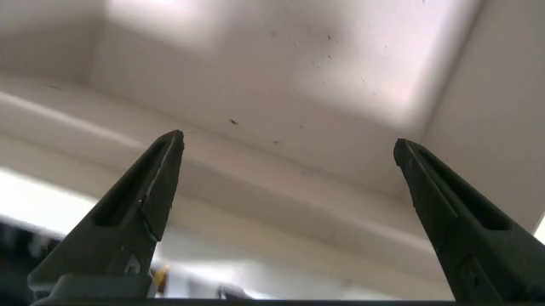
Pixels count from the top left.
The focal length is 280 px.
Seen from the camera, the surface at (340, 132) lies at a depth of 10.4 inches.
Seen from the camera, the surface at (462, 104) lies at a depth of 8.5 inches.
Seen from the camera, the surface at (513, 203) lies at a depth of 5.9 inches.
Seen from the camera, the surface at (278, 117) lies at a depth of 10.2 inches.
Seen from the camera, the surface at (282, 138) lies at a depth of 10.4 inches.
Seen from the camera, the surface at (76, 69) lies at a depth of 9.2 inches.
